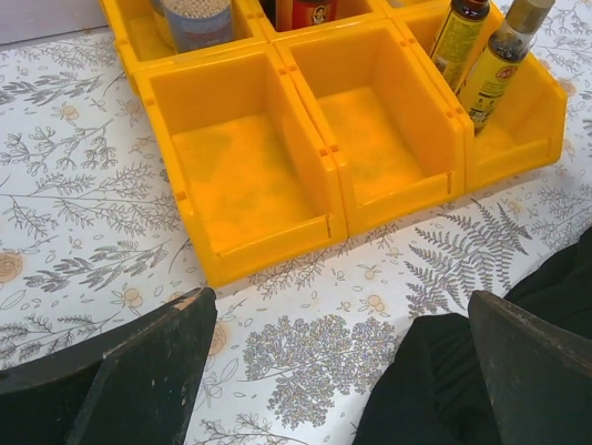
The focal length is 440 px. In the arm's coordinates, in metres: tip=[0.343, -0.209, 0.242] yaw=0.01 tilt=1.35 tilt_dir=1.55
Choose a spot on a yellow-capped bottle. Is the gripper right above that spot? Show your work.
Yellow-capped bottle: at (508, 46)
Going straight down, the gripper lands at: (298, 392)
Offset right in the image ≈ 0.155 m
Offset up in the image ≈ 0.269 m
Image right, in the arm's axes = (cos(yaw), sin(yaw)) = (cos(0.01), sin(0.01)) = (1.000, 0.010)
Image up, in the arm's axes = (-sin(yaw), cos(yaw)) = (-0.010, 1.000)
Move = offset right * image right + offset up * image up = 0.155 * (1.000, 0.010) + 0.269 * (-0.010, 1.000) = (0.152, 0.271) m
Goal = tip + move = (0.343, -0.209) + (0.152, 0.271) = (0.495, 0.062) m
Length of the move = sqrt(0.152^2 + 0.271^2) = 0.311 m
Lined up (within 0.02 m)? 0.311 >= 0.02, so no
